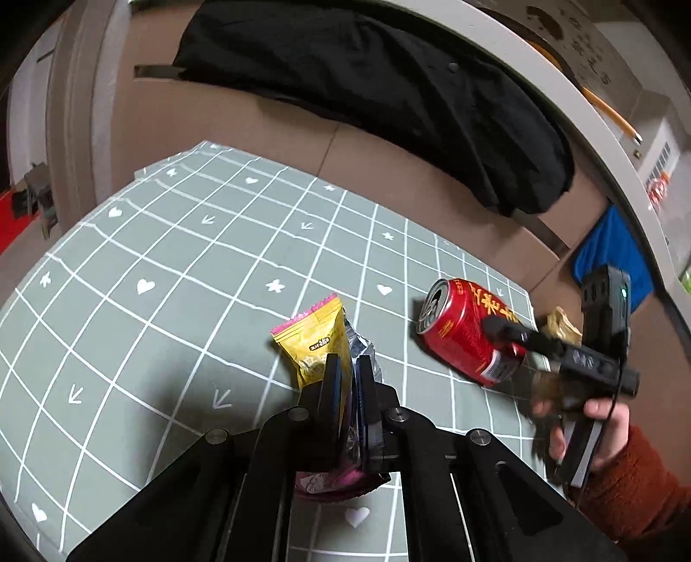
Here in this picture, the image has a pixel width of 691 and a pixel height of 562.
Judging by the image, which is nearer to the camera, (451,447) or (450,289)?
(451,447)

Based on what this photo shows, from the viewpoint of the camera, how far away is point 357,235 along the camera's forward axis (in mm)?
299

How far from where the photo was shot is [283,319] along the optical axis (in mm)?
188

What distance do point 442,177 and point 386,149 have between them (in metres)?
0.088

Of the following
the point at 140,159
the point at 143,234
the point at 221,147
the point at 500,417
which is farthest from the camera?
the point at 140,159

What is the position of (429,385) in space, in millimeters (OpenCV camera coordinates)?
(67, 76, 198)

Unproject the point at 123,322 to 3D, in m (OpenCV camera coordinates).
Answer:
(-0.149, 0.020, 0.130)

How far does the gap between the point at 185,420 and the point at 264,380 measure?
0.184 ft

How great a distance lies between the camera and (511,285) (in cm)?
38.0

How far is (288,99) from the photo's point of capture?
0.282m

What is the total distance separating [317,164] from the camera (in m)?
0.351

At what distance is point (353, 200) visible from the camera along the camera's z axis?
1.154 feet

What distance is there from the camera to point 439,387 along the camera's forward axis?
20.0 centimetres

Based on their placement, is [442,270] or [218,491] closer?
[218,491]

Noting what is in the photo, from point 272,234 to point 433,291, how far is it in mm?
161

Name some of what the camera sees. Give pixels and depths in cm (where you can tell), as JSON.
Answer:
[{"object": "tablecloth", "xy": [173, 268], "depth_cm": 17.4}, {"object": "rust-coloured sleeve", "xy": [639, 489]}, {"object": "snack wrapper", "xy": [313, 342], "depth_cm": 13.4}, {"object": "gold-coloured wrapper", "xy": [562, 327]}]

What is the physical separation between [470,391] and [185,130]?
1.770ft

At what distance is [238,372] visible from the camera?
0.486ft
